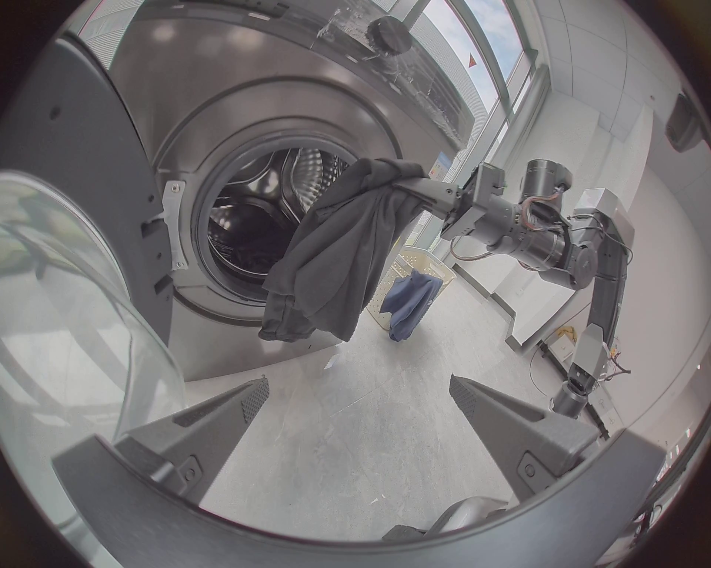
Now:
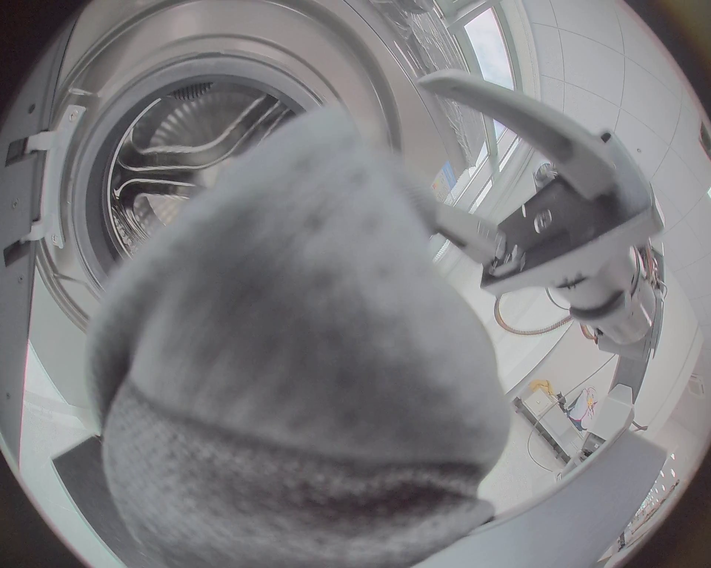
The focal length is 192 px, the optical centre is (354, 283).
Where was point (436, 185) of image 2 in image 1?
[434, 171]
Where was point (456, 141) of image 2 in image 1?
[446, 135]
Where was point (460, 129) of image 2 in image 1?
[447, 127]
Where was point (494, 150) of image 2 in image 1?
[504, 93]
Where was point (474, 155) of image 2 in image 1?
[463, 140]
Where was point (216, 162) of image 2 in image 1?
[257, 177]
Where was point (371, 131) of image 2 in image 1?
[380, 153]
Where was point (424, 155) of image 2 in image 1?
[421, 155]
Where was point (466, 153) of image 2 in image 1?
[455, 142]
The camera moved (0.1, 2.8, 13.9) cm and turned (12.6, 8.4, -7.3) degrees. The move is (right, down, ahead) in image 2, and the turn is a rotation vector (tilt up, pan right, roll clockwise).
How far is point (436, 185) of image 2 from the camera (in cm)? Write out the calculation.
Same point in image 1: (434, 171)
Lens distortion: too large to triangulate
Estimated depth ≈ 28.2 cm
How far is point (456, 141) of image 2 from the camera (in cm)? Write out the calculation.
Same point in image 1: (446, 135)
Lens distortion: too large to triangulate
Estimated depth ≈ 23.5 cm
